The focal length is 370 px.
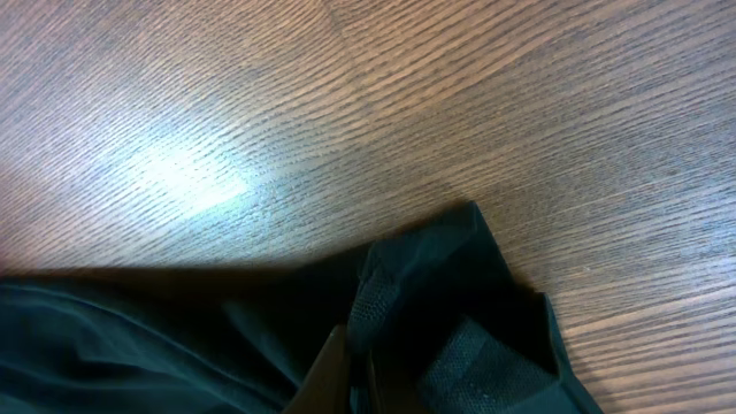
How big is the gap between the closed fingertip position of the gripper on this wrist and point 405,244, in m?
0.08

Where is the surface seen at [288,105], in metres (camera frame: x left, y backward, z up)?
(0.035, -0.173, 0.047)

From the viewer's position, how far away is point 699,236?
0.487 ft

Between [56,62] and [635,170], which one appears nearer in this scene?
[635,170]

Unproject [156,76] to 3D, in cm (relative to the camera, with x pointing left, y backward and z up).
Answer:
(10.3, -18.4, 6.4)

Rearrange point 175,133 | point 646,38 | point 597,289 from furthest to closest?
point 175,133 > point 597,289 > point 646,38

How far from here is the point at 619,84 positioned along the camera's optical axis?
140 mm

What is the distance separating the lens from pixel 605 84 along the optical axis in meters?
0.14

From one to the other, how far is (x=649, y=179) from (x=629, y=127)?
0.02 metres

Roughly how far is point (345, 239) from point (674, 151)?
0.463 feet

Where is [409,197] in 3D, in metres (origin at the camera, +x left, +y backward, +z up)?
(-0.021, -0.172, 0.004)

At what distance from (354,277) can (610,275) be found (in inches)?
4.55

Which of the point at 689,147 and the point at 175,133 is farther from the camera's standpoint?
the point at 175,133

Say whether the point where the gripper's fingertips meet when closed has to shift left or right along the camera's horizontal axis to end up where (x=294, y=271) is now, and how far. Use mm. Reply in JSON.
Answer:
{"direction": "left", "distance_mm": 37}

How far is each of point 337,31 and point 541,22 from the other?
8.1 cm

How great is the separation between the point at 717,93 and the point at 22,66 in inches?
12.66

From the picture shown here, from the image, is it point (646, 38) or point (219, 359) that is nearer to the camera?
point (646, 38)

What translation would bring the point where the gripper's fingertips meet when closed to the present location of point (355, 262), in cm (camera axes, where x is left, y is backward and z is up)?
(0.4, -9.3, 0.6)

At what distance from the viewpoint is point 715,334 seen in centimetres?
15.8

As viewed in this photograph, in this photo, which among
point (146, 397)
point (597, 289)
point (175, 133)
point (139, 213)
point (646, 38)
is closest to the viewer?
point (646, 38)

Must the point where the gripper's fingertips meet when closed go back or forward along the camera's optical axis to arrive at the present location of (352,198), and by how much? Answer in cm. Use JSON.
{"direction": "forward", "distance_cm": 8.4}

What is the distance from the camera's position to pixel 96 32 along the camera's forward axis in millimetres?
184

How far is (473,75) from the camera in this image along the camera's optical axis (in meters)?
0.15

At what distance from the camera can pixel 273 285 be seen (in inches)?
8.02

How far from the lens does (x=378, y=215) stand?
7.01 inches

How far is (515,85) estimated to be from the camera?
0.15 meters

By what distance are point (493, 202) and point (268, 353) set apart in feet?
0.47
